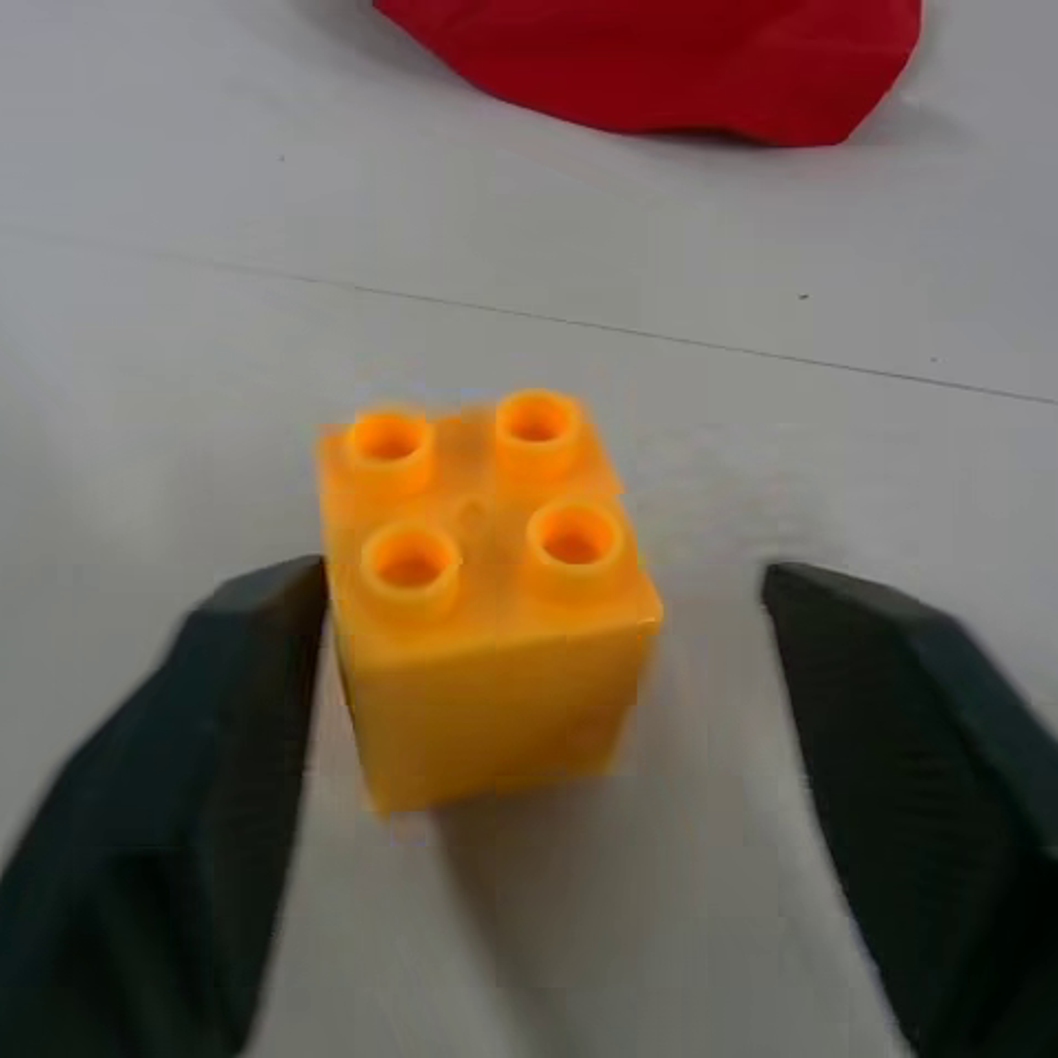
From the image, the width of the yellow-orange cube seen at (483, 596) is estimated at 3.1 cm.
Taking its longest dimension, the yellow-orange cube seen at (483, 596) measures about 4.6 cm.
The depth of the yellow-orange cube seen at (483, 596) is 8.6 cm.
